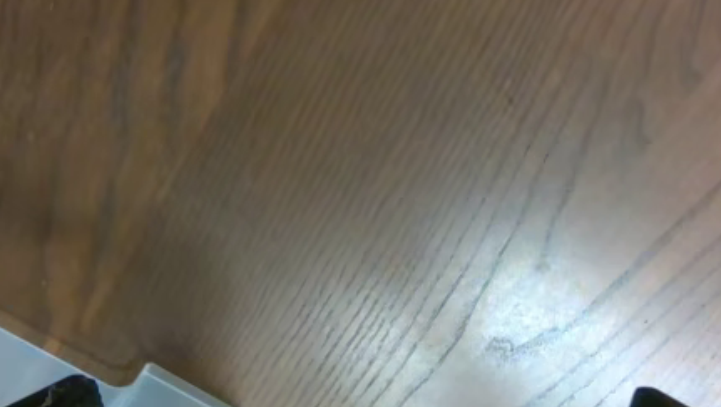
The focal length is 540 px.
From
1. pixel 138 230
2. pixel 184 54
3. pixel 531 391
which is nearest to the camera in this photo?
pixel 184 54

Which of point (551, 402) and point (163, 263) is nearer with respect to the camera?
point (163, 263)

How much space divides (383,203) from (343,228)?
0.075 ft

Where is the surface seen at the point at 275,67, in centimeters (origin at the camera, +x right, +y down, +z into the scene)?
(-3.7, -5.8, 23.7)

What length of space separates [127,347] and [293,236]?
0.338ft

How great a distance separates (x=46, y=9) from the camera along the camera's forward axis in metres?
0.223

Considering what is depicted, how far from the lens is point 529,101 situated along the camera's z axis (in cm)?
25.2

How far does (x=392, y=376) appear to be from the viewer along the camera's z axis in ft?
0.947

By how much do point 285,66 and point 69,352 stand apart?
7.03 inches

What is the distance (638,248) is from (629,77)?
8.7 centimetres

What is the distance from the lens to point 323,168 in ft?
0.827

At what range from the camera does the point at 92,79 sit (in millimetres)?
232

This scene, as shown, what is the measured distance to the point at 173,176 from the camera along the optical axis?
9.73 inches

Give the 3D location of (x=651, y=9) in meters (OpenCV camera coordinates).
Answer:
(0.129, -0.086, 0.245)

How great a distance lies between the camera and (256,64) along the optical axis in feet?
0.775

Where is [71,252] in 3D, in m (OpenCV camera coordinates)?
(-0.136, 0.023, 0.253)

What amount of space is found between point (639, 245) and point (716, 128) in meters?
0.066

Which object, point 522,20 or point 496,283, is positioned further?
point 496,283

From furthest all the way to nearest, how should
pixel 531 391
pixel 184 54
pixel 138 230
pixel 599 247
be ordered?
1. pixel 531 391
2. pixel 599 247
3. pixel 138 230
4. pixel 184 54

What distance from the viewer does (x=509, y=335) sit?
11.31 inches

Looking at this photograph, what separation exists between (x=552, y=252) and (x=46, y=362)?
0.262 metres

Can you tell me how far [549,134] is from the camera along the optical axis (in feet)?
0.844

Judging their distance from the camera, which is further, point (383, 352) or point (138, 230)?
point (383, 352)
